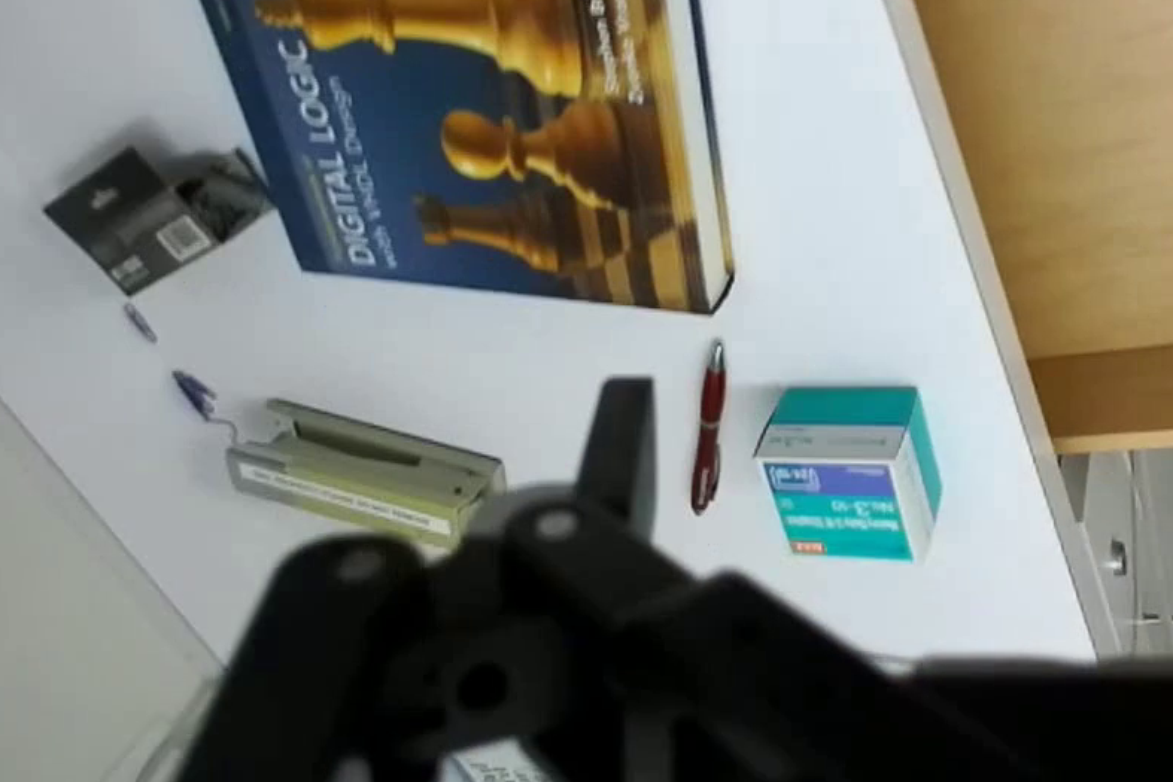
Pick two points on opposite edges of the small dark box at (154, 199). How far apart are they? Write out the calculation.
True size ≈ 7.3 cm
Opposite edges: (122, 149), (195, 260)
Apparent size = √((195 - 122)² + (260 - 149)²) = 133 px
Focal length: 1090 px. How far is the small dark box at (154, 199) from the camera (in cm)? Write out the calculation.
Depth = focal length × true size / apparent size = 1090 × 7.3 / 133 = 59.8 cm
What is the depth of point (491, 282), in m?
0.567
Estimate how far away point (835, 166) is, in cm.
51.2
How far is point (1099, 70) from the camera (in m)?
0.599
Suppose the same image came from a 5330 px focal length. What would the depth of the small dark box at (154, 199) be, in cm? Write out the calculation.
Depth = focal length × true size / apparent size = 5330 × 7.3 / 133 = 292.5 cm
